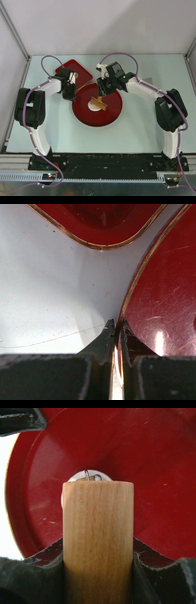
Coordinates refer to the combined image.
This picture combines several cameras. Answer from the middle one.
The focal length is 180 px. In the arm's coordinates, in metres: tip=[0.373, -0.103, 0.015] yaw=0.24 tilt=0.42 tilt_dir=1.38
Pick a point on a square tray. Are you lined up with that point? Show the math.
Square tray: at (101, 225)
Spot straight below the gripper: (117, 321)
Offset right in the picture ≈ -0.010 m
Offset up in the picture ≈ 0.078 m
Picture right, in the arm's axes = (cos(yaw), sin(yaw)) = (cos(0.24), sin(0.24)) = (0.971, 0.238)
Picture up, in the arm's axes = (-sin(yaw), cos(yaw)) = (-0.238, 0.971)
Move = offset right * picture right + offset up * picture up = -0.010 * (0.971, 0.238) + 0.078 * (-0.238, 0.971) = (-0.028, 0.073) m
Target = tip + move = (0.373, -0.103) + (-0.028, 0.073) = (0.345, -0.030) m
Length of the move = sqrt((-0.028)^2 + 0.073^2) = 0.078 m
Lined up (within 0.02 m)? 0.078 >= 0.02, so no
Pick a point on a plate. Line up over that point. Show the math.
Plate: at (191, 264)
Spot straight below the gripper: (117, 321)
Offset right in the picture ≈ 0.060 m
Offset up in the picture ≈ 0.047 m
Picture right, in the arm's axes = (cos(yaw), sin(yaw)) = (cos(0.24), sin(0.24)) = (0.971, 0.238)
Picture up, in the arm's axes = (-sin(yaw), cos(yaw)) = (-0.238, 0.971)
Move = offset right * picture right + offset up * picture up = 0.060 * (0.971, 0.238) + 0.047 * (-0.238, 0.971) = (0.047, 0.060) m
Target = tip + move = (0.373, -0.103) + (0.047, 0.060) = (0.420, -0.043) m
Length of the move = sqrt(0.047^2 + 0.060^2) = 0.076 m
Lined up before the move (within 0.02 m)? 0.076 >= 0.02, so no
